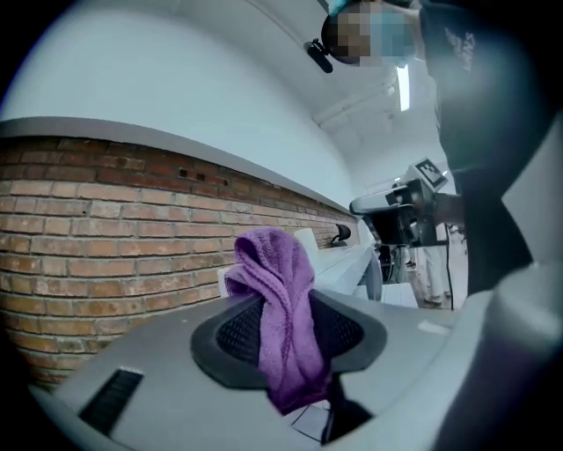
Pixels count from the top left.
Q1. Check whether the distance from the camera to the spot at (310, 153) is below 200 cm.
A1. yes

Q2. please estimate depth for the fabric at pixel (282, 308)
Measure in centimetres. Roughly is fine.
A2. about 9 cm

Q3. Report the point-to-point distance between the spot at (315, 135) and the fabric at pixel (282, 308). Measure in centimetres. Roughly is fine.
A3. about 187 cm

Q4. What's the distance from my viewpoint to the spot at (233, 123) (centimetres)? Roughly is fine.
A4. about 50 cm

Q5. Estimate depth: the spot at (315, 135). Measure in centimetres. Roughly is fine.
A5. about 147 cm

